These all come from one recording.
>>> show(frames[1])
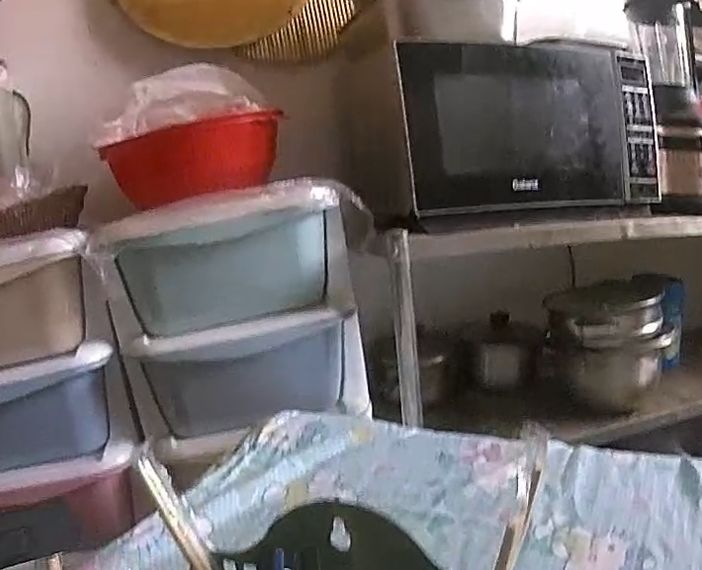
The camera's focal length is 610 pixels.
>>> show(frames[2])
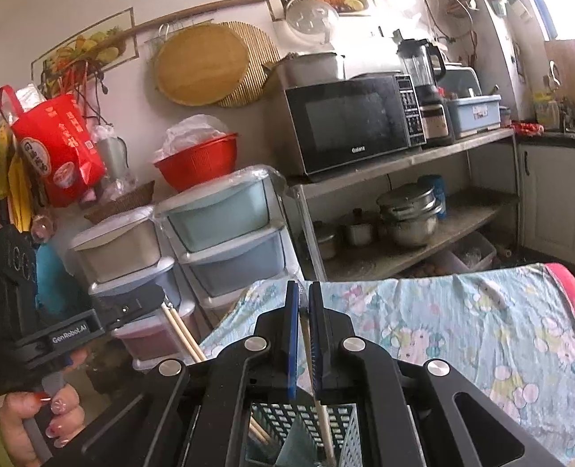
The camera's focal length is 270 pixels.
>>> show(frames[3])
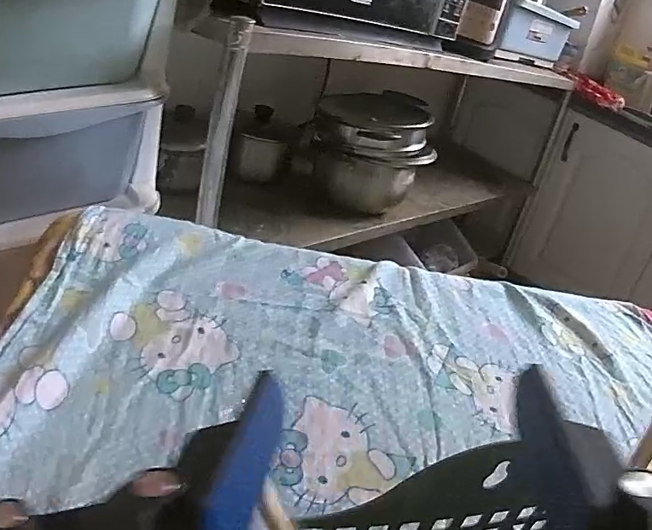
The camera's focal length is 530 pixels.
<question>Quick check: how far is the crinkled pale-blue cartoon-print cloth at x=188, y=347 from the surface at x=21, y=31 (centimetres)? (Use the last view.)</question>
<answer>37.1</answer>
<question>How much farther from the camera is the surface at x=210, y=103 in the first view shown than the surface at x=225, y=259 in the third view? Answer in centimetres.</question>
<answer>32.9</answer>
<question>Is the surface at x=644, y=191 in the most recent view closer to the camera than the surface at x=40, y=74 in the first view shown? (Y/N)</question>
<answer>N</answer>
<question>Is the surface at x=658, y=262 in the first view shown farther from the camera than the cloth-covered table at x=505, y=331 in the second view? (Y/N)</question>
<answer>Y</answer>
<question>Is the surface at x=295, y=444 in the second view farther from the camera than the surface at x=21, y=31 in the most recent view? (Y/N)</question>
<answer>N</answer>
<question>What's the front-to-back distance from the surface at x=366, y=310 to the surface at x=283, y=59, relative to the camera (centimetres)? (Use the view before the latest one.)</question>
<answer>18.1</answer>
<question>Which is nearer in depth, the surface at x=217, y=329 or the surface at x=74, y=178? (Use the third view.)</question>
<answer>surface at x=217, y=329</answer>
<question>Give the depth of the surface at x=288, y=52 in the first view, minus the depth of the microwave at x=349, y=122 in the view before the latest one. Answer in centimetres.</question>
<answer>33.7</answer>
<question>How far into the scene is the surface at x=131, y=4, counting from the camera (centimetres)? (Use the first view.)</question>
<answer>98.7</answer>
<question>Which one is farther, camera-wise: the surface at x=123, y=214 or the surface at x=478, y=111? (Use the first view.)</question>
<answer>surface at x=123, y=214</answer>
